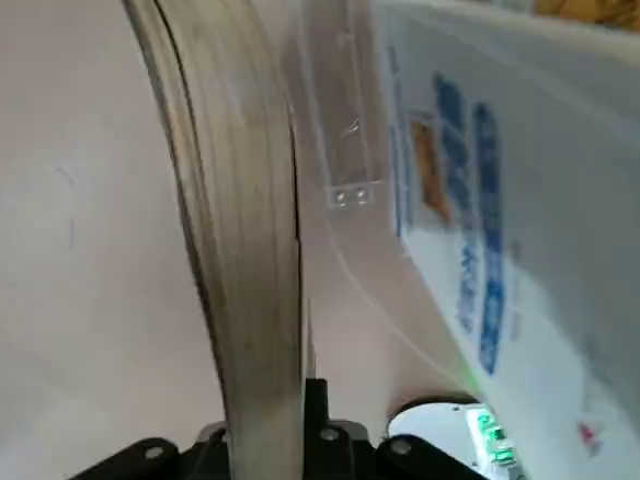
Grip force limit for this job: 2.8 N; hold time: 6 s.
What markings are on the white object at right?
It has blue printed markings that look like lettering, plus a small orange-brown patch.
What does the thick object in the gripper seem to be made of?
It seems to be made of many sheets of paper stacked together.
I need to know: is the point at (26, 269) over 12 inches from the camera? (Y/N)
Y
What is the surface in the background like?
It is a plain, pale pinkish surface with a few faint marks.
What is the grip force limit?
2.8 N
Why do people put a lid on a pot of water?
A lid traps heat, so the water boils sooner.
